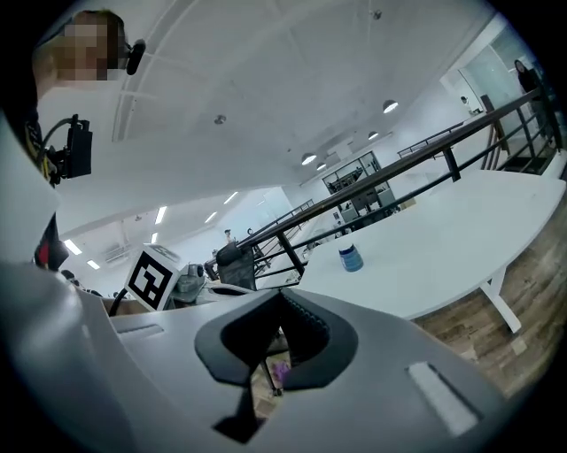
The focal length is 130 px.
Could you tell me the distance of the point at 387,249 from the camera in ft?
1.449

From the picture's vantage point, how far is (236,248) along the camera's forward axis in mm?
1213

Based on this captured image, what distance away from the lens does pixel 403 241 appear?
413 millimetres

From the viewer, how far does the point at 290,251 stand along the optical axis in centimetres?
115.2

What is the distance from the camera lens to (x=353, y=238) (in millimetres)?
695

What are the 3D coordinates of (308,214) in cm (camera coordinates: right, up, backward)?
(18.8, 7.4, -96.7)

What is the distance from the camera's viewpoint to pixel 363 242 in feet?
1.950

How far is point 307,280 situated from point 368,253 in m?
0.291

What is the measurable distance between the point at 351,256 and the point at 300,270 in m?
0.784

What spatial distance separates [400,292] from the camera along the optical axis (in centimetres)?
25.4

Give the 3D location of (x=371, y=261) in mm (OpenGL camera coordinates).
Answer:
(334, -139, -443)

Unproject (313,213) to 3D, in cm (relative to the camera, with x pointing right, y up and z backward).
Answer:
(21.8, 8.0, -95.3)

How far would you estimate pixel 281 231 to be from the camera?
1.120 metres

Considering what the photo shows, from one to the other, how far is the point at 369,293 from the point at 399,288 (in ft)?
0.273

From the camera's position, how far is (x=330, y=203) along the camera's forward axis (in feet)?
2.880

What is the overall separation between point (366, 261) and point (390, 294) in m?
0.198
